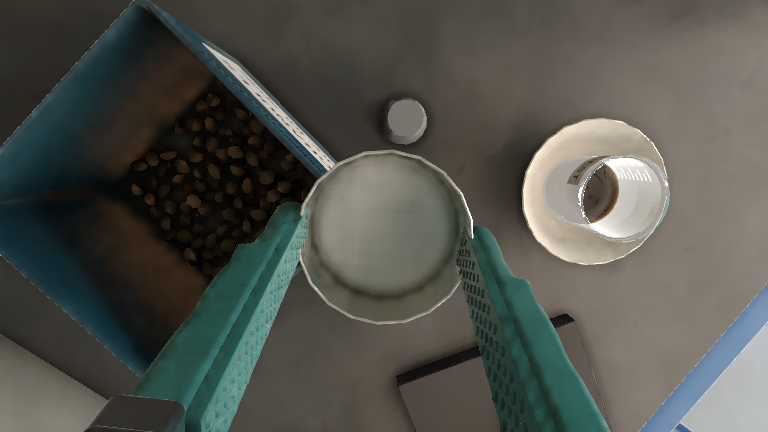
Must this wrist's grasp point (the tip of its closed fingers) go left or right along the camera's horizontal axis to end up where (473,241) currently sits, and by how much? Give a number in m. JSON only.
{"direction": "right", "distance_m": 0.032}

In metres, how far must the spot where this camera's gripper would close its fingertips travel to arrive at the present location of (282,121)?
0.111

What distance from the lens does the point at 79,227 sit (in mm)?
266

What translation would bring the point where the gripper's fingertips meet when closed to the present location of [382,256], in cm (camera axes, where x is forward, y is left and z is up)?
(1.7, 0.1, -1.0)

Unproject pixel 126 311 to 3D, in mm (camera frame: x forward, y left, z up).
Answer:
(243, 145, -54)

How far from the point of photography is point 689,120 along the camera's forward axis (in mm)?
334

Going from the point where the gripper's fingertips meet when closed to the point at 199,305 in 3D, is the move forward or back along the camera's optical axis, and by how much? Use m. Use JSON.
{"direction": "back", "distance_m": 0.069}

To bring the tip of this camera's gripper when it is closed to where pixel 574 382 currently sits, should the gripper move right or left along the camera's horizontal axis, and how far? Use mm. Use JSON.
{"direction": "right", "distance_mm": 41}

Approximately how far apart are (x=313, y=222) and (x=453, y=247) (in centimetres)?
6.0

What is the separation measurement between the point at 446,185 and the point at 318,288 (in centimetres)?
6.4

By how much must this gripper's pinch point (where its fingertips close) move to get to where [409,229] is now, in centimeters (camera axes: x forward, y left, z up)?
(1.6, -1.1, 0.1)

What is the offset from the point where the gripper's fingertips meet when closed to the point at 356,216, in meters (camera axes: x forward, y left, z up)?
(0.015, 0.012, 0.007)

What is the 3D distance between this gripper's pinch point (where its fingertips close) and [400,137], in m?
0.152

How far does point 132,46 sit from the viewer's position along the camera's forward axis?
215 mm

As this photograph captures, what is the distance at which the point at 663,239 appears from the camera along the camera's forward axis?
347mm

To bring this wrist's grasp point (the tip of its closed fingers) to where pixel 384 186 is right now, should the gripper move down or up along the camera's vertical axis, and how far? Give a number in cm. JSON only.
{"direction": "up", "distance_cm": 1.9}

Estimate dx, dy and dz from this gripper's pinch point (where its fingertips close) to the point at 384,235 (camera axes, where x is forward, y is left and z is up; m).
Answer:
(0.016, 0.000, -0.001)

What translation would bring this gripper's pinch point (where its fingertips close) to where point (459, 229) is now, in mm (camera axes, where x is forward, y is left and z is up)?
(8, -31, 1)

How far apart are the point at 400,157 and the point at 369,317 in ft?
0.215

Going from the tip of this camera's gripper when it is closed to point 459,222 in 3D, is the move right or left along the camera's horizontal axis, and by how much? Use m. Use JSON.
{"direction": "right", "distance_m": 0.031}
